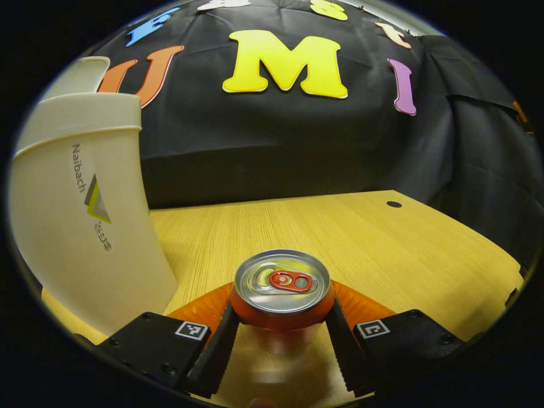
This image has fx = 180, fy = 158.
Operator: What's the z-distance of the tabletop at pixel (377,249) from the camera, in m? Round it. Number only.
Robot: 0.28
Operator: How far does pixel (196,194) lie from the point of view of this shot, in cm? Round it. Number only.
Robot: 47
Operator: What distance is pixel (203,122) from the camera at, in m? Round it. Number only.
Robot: 0.38
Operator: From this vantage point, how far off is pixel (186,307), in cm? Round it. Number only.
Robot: 9
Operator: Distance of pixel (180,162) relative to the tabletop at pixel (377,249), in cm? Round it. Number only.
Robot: 49
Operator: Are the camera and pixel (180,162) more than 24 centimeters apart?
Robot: yes
